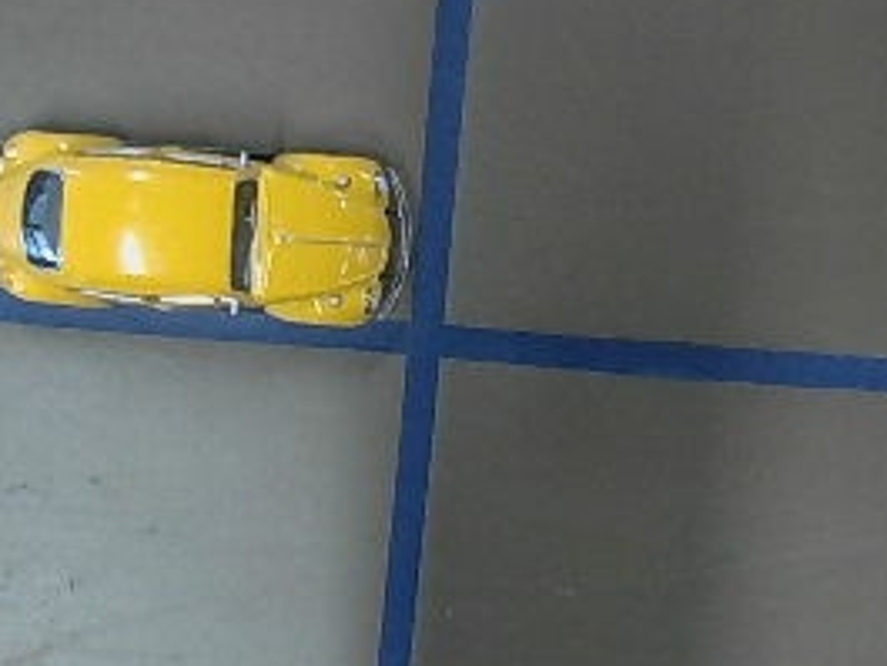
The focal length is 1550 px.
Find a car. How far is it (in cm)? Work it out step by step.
Position in the image: (85, 222)
Opposite edges: (180, 307), (192, 147)
Apparent size = sqrt((192 - 180)**2 + (307 - 147)**2) = 160 px
True size ~ 4.4 cm
Depth = focal length * true size / apparent size = 1550 * 4.4 / 160 = 42.6 cm
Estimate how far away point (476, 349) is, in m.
0.470
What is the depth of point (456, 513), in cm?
48.1
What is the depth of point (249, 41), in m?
0.450
